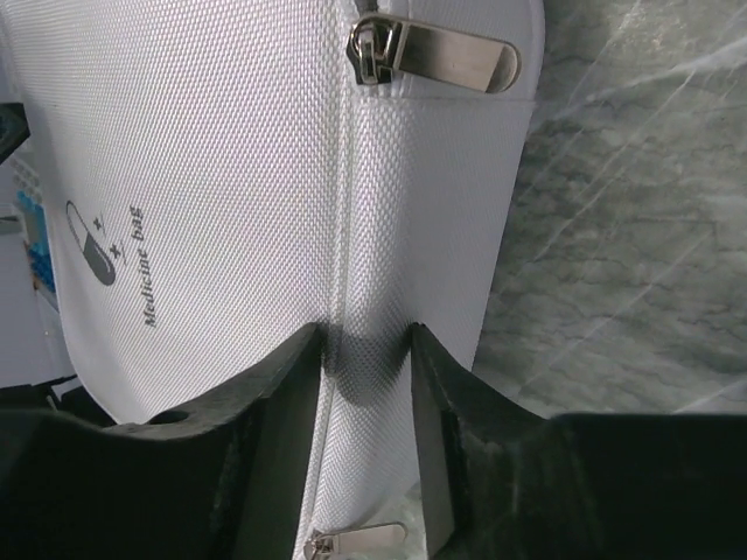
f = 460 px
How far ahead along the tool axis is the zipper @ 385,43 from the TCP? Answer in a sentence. The zipper @ 385,43 is 1.5cm ahead.
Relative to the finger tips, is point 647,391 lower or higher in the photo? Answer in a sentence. Point 647,391 is lower in the photo.
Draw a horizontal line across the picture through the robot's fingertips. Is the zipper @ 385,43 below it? No.
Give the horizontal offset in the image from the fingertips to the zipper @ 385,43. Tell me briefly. Close to 0.6cm to the right.
